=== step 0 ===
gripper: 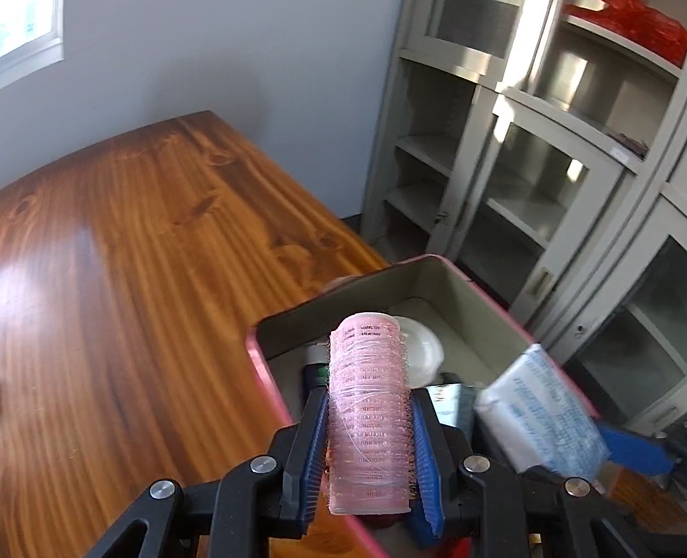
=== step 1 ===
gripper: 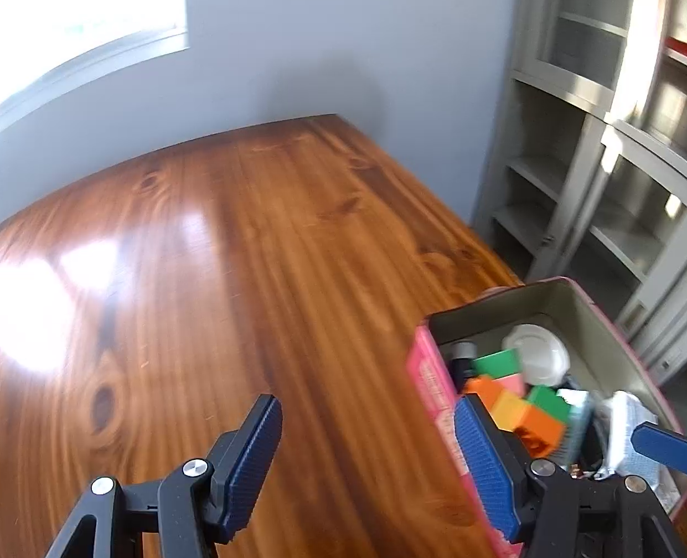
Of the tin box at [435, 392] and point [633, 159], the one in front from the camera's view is the tin box at [435, 392].
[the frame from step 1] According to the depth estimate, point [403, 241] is 401 millimetres from the camera.
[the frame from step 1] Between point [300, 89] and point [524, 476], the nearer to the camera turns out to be point [524, 476].
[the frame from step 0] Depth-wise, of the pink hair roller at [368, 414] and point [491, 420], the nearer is the pink hair roller at [368, 414].
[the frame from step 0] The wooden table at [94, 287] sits 291 millimetres from the camera.
